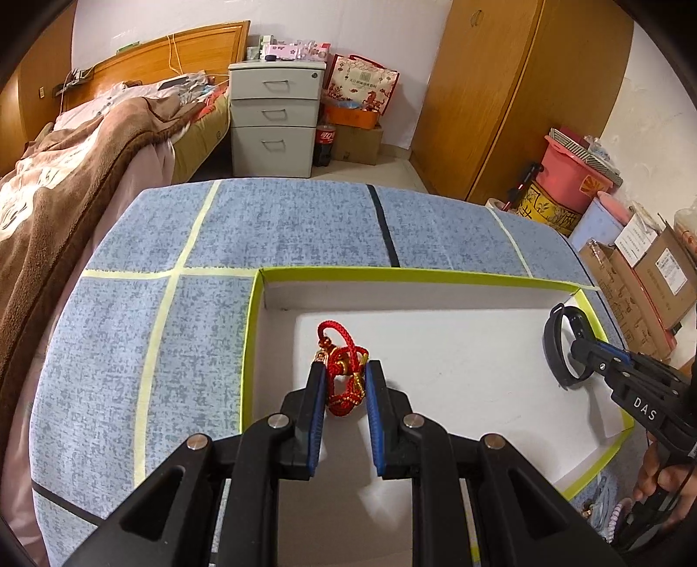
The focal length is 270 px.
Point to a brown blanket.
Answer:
(78, 165)

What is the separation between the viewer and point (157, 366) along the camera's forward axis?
11.8 cm

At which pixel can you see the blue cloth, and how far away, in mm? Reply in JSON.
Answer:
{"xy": [283, 227], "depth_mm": 198}

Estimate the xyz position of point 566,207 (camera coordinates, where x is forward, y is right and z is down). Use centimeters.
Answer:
(70.2, 83.6, -34.9)

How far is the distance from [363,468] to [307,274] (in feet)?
0.33

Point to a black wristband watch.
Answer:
(562, 344)

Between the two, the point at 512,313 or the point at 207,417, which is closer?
the point at 207,417

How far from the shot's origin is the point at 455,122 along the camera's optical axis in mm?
923

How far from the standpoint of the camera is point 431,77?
3.502ft

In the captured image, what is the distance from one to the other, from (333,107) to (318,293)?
1.34 meters

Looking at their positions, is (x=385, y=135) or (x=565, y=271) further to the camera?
(x=385, y=135)

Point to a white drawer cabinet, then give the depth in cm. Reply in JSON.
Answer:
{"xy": [274, 117], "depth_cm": 90.9}

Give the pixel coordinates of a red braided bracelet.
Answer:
(342, 371)

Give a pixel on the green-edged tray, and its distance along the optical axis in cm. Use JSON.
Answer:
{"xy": [392, 274], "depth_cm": 14.8}

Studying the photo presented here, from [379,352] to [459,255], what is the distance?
0.12m

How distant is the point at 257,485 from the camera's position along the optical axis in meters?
0.05

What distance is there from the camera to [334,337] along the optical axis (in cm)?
14.9

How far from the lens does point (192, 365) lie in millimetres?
124

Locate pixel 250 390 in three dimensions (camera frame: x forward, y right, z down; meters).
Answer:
(0.101, -0.039, 0.037)

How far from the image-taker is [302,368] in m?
0.14

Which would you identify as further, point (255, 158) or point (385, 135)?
point (385, 135)

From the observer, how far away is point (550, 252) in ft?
0.86

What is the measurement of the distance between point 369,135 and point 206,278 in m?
1.40
